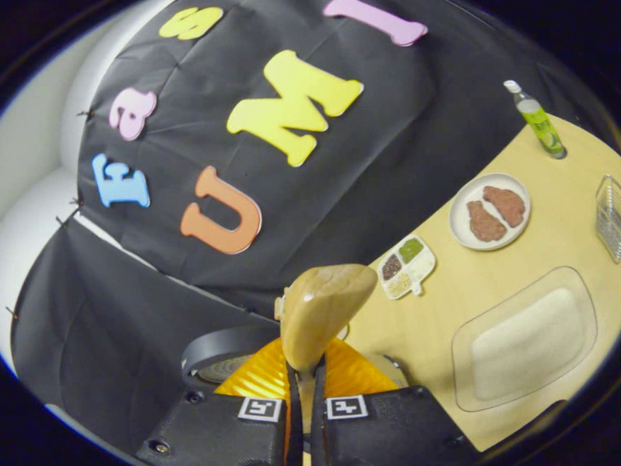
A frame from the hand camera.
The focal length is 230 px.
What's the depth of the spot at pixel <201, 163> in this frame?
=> 26.9in
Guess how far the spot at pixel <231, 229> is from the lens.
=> 31.0in
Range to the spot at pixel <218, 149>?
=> 26.3in
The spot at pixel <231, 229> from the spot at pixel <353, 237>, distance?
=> 17.1in
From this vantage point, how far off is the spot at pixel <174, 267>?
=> 31.3in
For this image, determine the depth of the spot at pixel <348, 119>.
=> 23.3in
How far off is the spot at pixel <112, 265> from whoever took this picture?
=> 29.0in
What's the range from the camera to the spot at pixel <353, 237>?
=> 31.1in
